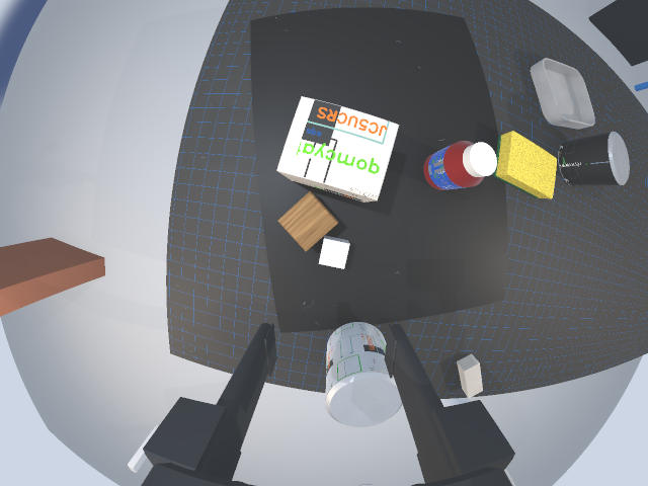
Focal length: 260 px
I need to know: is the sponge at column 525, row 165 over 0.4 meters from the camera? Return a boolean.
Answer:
false
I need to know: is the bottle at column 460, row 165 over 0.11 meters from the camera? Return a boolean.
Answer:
true
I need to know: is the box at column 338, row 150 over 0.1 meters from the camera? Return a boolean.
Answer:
true
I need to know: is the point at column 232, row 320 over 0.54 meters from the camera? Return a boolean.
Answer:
false
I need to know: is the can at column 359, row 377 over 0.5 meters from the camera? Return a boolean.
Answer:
false
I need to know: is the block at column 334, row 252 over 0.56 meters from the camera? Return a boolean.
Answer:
false
